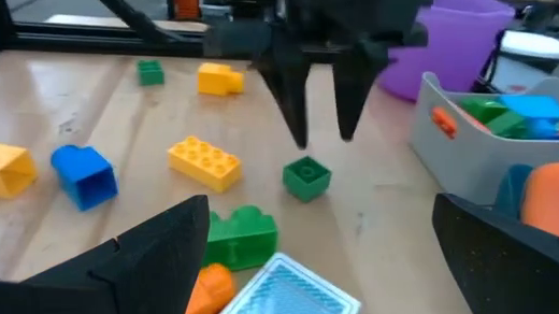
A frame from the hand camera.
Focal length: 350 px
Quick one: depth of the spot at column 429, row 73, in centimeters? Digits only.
37.6
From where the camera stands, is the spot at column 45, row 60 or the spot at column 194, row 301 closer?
spot at column 194, row 301
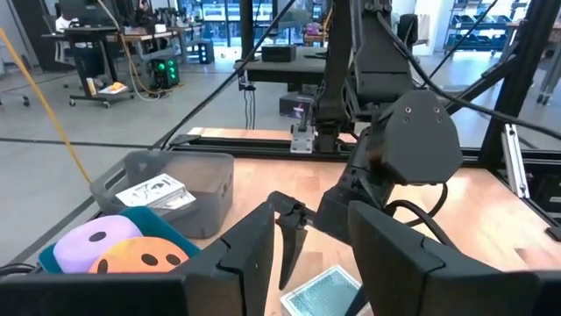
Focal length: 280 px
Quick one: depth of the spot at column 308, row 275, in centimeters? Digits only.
37.4
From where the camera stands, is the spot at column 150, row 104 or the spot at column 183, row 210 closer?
spot at column 183, row 210
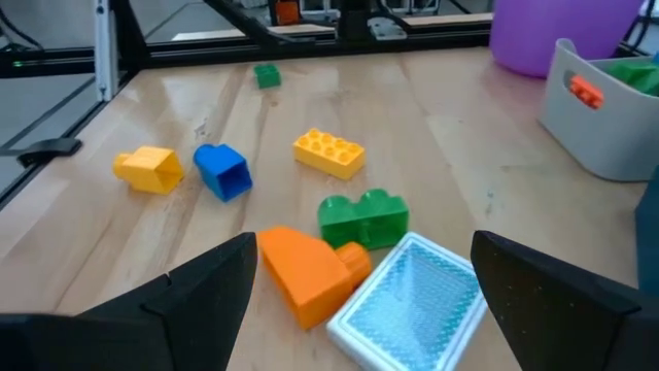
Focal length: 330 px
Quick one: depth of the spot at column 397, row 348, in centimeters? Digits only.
17.8
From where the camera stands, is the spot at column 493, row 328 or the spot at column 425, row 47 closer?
spot at column 493, row 328
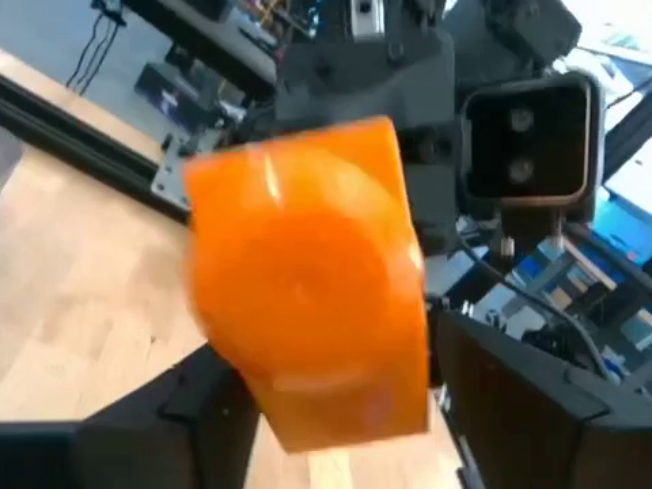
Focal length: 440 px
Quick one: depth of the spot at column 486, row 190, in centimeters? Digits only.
17.4
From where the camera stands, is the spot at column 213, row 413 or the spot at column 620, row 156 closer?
spot at column 213, row 413
